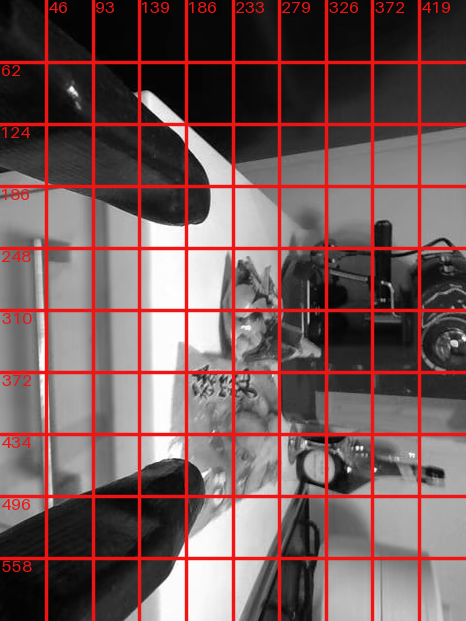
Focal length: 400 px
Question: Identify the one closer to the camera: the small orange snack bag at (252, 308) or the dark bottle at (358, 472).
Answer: small orange snack bag

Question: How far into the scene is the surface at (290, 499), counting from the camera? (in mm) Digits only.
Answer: 596

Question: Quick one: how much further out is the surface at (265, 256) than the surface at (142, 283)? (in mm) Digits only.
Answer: 242

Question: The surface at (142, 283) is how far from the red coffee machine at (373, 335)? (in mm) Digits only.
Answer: 440

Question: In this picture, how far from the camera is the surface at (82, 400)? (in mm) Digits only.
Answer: 296

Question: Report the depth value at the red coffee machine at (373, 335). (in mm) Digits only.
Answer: 603

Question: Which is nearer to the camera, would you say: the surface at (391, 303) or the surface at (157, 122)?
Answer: surface at (157, 122)

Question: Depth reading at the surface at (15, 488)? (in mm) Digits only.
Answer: 332

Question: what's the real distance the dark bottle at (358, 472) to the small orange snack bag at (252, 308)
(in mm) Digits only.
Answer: 451

